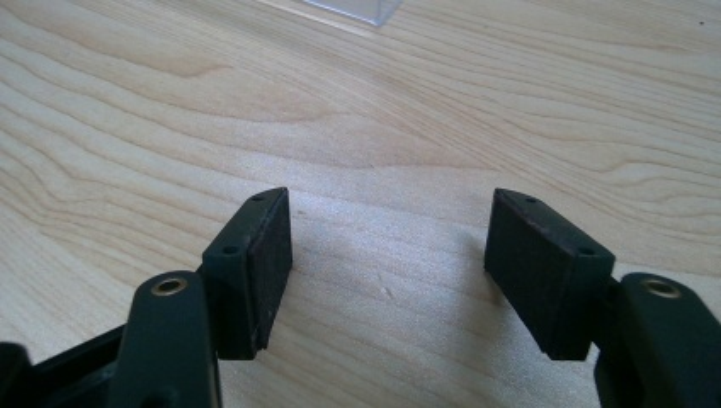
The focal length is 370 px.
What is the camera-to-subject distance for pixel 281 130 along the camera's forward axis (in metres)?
0.132

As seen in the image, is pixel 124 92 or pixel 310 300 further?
pixel 124 92

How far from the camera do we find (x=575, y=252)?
0.213ft

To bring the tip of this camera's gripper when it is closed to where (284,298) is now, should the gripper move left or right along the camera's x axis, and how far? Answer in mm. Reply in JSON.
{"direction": "left", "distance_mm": 30}

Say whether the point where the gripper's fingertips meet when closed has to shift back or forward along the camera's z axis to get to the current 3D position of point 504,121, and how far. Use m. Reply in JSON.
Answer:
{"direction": "forward", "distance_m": 0.023}

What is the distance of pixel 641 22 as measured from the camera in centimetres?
16.2

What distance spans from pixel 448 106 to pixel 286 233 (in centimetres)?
8.1

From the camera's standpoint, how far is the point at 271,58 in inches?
5.91

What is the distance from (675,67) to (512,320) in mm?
132

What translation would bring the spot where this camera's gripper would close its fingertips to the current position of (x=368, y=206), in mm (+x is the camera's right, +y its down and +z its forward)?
(-6, -6, 5)

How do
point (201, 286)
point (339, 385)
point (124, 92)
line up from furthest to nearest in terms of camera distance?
point (124, 92)
point (339, 385)
point (201, 286)

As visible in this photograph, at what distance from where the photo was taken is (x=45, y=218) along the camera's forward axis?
0.378ft

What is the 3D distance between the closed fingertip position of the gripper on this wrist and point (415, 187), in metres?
0.017

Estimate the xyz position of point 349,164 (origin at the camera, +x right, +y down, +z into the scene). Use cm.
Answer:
(-0.4, -1.3, 12.5)

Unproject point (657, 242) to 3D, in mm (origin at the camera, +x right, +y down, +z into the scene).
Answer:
(91, 12, 112)

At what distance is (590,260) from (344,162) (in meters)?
0.080

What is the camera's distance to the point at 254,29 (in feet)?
0.521

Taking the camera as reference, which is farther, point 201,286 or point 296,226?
point 296,226

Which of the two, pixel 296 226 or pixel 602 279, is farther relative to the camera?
pixel 296 226

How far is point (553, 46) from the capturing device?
155 millimetres

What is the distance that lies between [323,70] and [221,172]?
0.191 feet

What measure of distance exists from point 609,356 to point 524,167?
75 millimetres

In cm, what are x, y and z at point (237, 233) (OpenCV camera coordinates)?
(-2.4, 0.6, 7.2)

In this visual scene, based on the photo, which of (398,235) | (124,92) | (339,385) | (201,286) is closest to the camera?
(201,286)

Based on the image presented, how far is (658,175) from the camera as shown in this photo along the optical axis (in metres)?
0.124

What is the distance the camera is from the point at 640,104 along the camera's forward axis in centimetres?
13.9

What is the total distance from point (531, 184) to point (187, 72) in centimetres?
13.5
